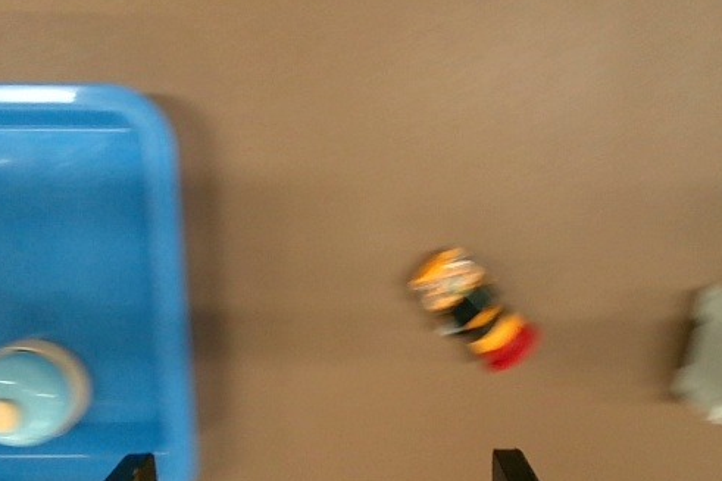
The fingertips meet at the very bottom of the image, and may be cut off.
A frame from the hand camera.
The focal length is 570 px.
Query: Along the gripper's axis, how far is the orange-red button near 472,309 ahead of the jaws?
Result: 0.18 m
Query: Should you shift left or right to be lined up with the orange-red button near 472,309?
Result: right
